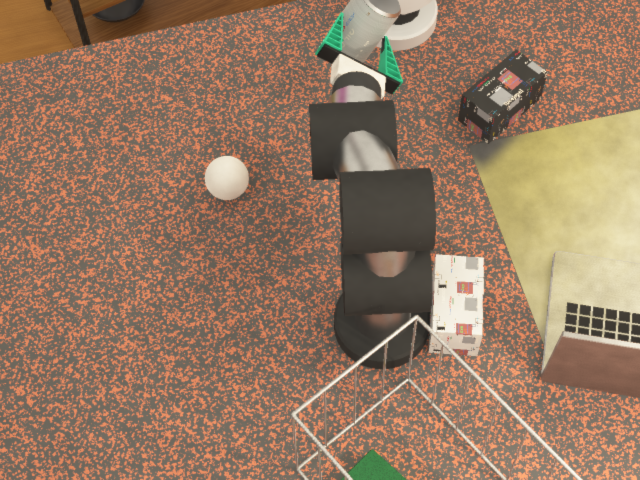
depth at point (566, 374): 5.2ft
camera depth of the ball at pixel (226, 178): 5.7ft
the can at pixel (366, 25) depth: 5.7ft
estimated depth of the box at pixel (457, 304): 5.3ft
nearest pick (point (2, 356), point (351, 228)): Point (351, 228)
